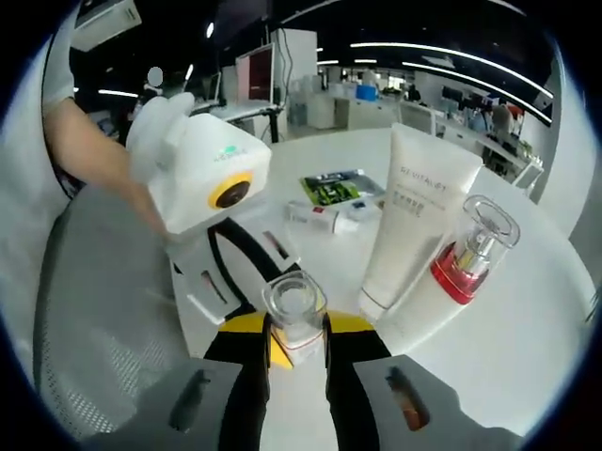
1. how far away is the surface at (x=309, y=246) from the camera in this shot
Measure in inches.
11.2 in.
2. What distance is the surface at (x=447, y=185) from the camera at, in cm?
8.9 cm.
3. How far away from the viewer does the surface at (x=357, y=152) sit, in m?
0.578 m.
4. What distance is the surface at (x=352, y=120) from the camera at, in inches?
104.0 in.
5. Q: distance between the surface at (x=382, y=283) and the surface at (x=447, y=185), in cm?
10.1 cm.
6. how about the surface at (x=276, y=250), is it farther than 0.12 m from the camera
Yep.
